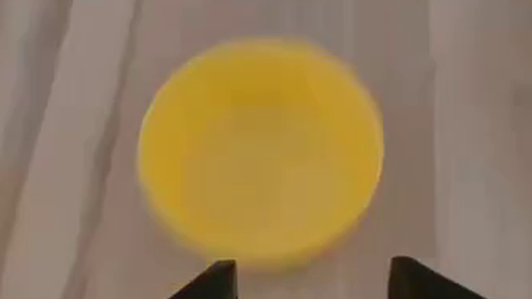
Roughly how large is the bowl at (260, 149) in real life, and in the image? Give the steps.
Physical span ≈ 12.1 cm
Edges: (140, 131), (380, 171)
Span in pixels = √((380 − 140)² + (171 − 131)²) = 243 px
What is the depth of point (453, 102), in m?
0.306
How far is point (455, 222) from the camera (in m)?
0.280
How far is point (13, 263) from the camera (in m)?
0.281
